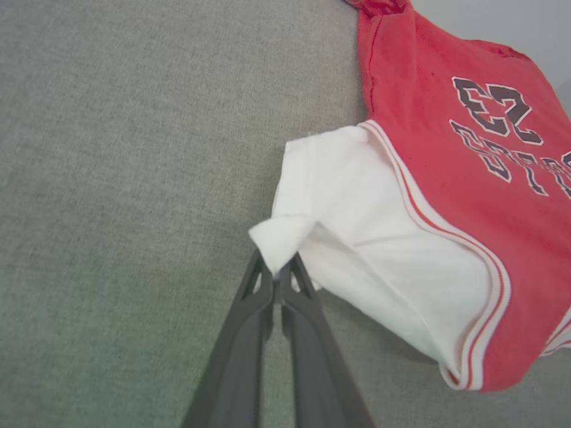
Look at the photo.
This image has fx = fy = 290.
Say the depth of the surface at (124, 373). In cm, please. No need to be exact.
12
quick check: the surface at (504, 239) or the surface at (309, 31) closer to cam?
surface at (504, 239)
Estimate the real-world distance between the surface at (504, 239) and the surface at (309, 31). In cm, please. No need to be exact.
21
